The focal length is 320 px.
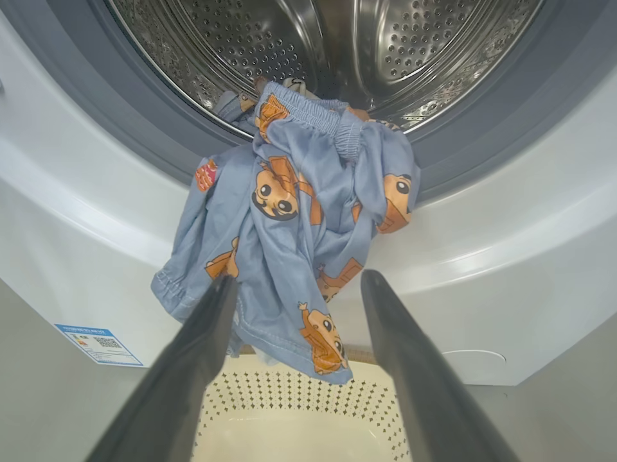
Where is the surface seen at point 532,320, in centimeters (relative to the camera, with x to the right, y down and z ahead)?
(20.7, 8.3, 28.9)

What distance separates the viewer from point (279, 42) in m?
0.458

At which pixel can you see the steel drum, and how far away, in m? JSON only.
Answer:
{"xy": [411, 39], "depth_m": 0.450}

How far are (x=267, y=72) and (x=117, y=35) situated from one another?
0.297m

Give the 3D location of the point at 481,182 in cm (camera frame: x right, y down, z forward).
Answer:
(11.5, -3.2, 20.8)

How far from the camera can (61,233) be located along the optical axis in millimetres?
240

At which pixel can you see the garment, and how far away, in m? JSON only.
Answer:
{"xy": [295, 212], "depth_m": 0.190}

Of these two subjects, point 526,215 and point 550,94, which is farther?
point 526,215

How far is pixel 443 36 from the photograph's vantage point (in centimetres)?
44.4

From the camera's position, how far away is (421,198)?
0.708 ft

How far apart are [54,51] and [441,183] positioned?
241 millimetres

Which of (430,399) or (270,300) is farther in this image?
(270,300)

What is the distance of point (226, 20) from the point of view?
0.441 m

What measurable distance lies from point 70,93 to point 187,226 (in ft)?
0.343

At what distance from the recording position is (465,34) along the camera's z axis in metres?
0.435

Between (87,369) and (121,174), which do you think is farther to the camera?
(87,369)

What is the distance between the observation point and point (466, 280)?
25.0 centimetres

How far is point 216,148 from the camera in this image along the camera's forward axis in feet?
0.792

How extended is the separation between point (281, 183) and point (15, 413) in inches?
20.47
